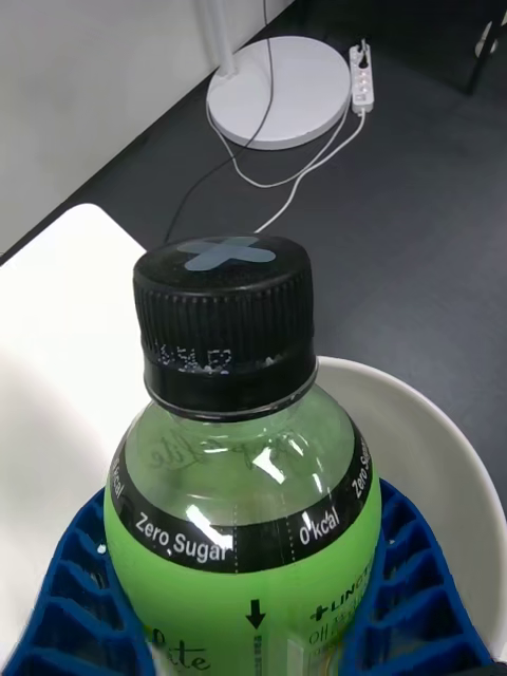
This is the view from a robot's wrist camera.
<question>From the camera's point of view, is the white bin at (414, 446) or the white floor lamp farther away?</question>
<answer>The white floor lamp</answer>
